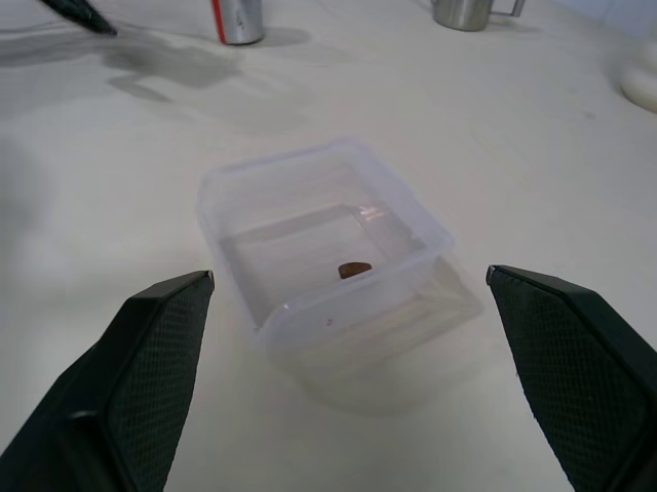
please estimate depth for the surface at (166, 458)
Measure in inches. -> The surface at (166, 458) sits about 2.8 in away.
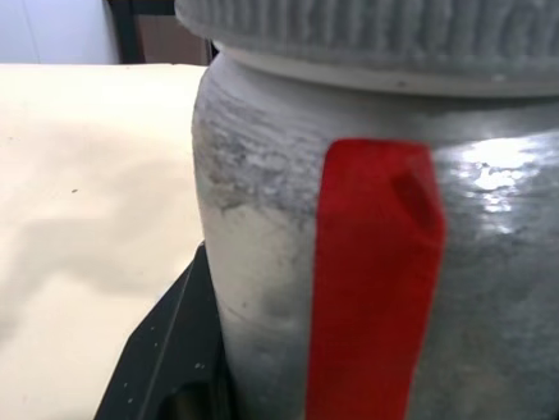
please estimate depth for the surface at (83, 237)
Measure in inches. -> The surface at (83, 237) sits about 14.2 in away.
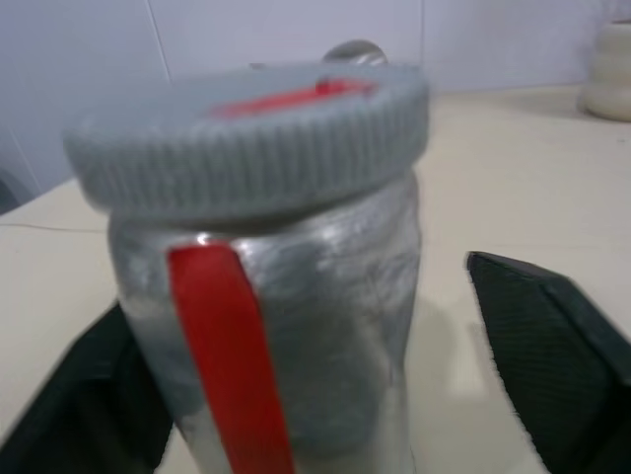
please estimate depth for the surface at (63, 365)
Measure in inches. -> The surface at (63, 365) sits about 2.4 in away.
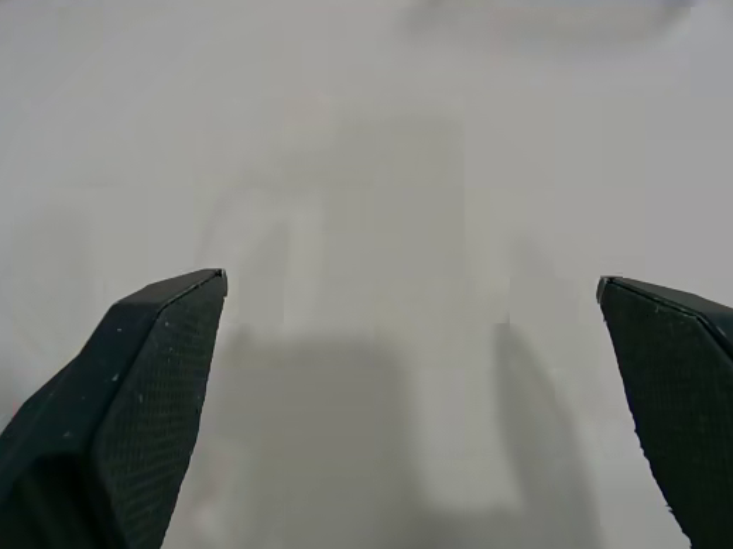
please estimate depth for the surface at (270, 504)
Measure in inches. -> The surface at (270, 504) sits about 6.1 in away.
